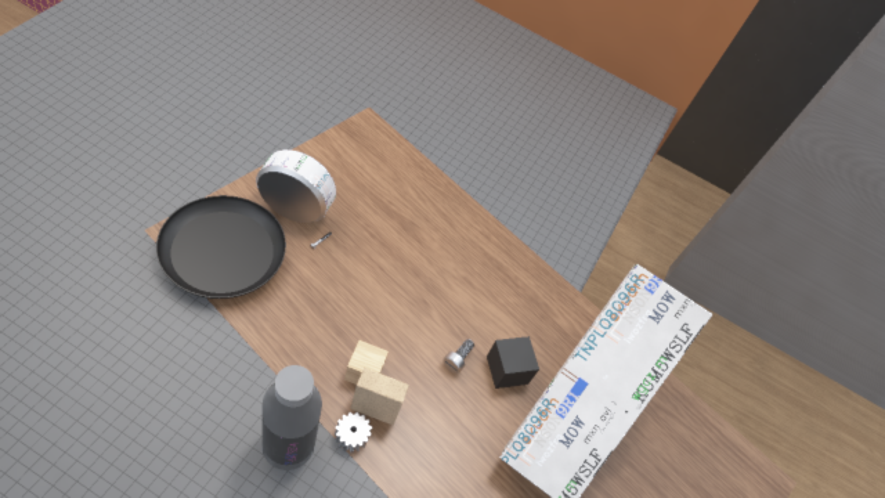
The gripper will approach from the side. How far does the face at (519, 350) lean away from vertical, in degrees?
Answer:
~90 deg
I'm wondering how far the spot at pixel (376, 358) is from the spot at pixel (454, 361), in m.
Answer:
~0.08 m
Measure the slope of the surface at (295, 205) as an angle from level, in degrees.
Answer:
~90 deg
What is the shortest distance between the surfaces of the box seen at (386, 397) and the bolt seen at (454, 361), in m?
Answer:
~0.07 m
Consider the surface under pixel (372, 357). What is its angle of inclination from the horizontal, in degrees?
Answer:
~0 deg
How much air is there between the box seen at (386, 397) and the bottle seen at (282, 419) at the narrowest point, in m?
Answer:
~0.04 m
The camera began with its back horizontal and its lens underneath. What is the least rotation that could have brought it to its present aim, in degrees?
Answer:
~37 deg
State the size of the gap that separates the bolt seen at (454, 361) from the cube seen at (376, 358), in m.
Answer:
~0.06 m
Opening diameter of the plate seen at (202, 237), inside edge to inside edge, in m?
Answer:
~0.13 m
